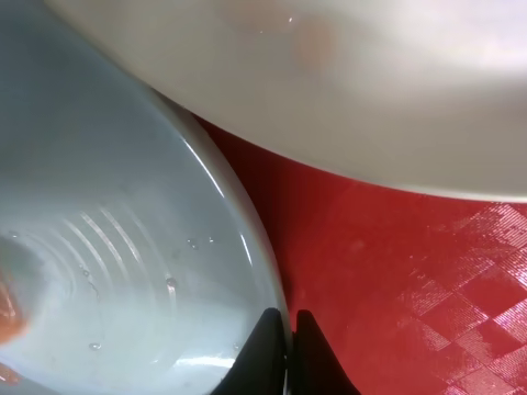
Input: to point at the plate located at x=88, y=175 how must the gripper move in left right and up down
Measure in cm. Reply in plain English.
Output: The sideways and vertical offset from the gripper's axis to the plate located at x=88, y=175 is 5.7 centimeters left and 3.5 centimeters up.
Input: How far does the plate located at x=88, y=175 lie from the point of view of this shot in cm? Reply in plain English.
Output: The plate located at x=88, y=175 is at a depth of 10.1 centimeters.
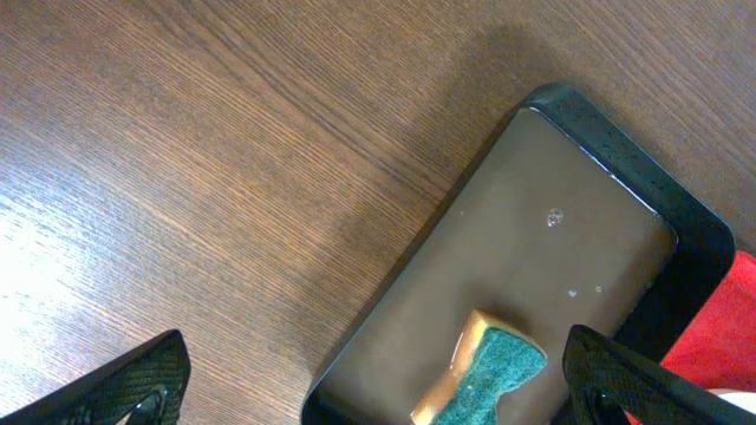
Input: to point at the sponge how must the gripper move in left right and up down
Measure in cm. Reply in plain English.
Output: The sideways and vertical offset from the gripper's axis to the sponge is 8.1 centimeters right and 12.5 centimeters down.
Input: How far does the sponge lie from the point of view of this shot in cm? Reply in plain English.
Output: The sponge is at a depth of 25.2 centimeters.
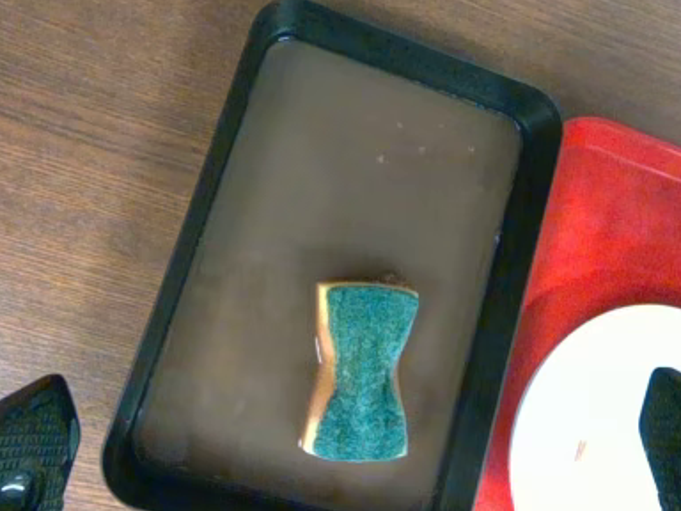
Input: to point at the sponge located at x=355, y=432 how must the gripper move in left right and up down
Measure in cm. Reply in plain English.
Output: The sideways and vertical offset from the gripper's axis to the sponge is 0.4 centimeters left and 16.8 centimeters down.
Input: How far does the sponge lie from the point of view of this shot in cm? Reply in plain English.
Output: The sponge is at a depth of 29.9 centimeters.
